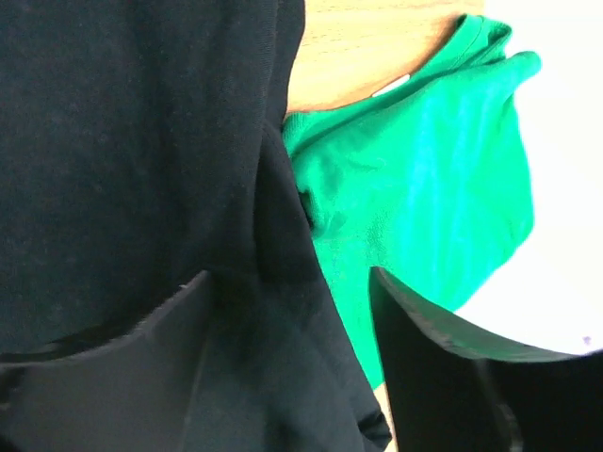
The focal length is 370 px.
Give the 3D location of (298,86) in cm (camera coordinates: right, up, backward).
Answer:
(-0.2, 6.7, -17.6)

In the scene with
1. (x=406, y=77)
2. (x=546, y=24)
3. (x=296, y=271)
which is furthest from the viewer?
(x=546, y=24)

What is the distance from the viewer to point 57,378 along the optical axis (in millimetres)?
57

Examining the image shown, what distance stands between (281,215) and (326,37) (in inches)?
3.63

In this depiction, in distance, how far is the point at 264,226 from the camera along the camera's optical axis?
0.16 metres

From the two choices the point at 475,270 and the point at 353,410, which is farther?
the point at 475,270

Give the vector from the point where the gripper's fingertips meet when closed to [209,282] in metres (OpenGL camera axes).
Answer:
(-0.030, -0.001, 0.007)

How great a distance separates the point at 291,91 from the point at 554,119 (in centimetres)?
23.1

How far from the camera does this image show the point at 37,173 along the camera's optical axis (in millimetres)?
115

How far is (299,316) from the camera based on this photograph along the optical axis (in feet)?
0.58

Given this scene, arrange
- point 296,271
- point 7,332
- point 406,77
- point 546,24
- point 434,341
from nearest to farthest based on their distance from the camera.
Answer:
point 434,341
point 7,332
point 296,271
point 406,77
point 546,24

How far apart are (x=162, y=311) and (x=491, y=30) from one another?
0.931 feet

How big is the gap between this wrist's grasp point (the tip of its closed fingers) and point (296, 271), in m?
0.02

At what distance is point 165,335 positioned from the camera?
0.325 ft

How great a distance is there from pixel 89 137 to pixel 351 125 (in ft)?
0.38

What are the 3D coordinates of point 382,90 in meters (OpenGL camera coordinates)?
(0.046, 0.079, -0.212)

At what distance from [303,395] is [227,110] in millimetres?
141

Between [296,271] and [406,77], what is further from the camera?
[406,77]

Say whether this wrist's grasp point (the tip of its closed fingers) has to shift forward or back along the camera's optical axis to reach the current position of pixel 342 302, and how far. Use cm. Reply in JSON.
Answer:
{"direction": "forward", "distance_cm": 5.9}

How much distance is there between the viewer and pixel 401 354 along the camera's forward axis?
105 mm

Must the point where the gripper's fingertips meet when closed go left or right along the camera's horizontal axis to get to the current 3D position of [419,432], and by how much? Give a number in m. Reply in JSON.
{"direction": "right", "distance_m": 0.033}

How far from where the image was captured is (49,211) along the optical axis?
0.401ft

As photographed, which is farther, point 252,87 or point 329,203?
point 329,203

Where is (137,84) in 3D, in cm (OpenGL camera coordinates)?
(-5.8, 5.0, -12.8)

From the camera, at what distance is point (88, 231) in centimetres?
13.3

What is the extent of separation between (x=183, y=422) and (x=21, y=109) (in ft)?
0.34

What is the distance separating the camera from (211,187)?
5.68 inches
